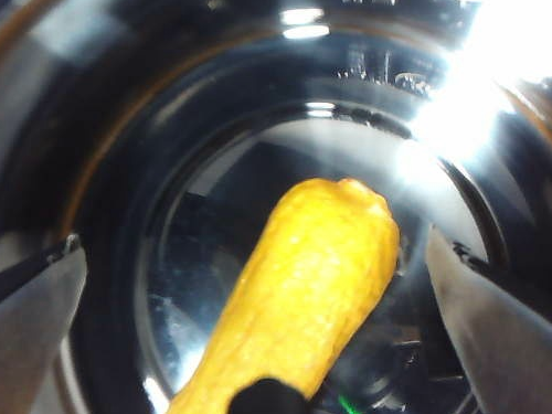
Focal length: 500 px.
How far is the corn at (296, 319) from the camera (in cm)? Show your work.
True size ≈ 3.8 cm
Edge pixels: (235, 287), (345, 346)
Size in the image = sqrt((345 - 235)^2 + (346 - 287)^2) = 125 px
Depth = focal length * true size / size in the image = 500 * 3.8 / 125 = 15.2 cm
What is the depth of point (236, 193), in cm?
20.4
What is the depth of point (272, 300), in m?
0.143
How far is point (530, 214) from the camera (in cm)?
17.0
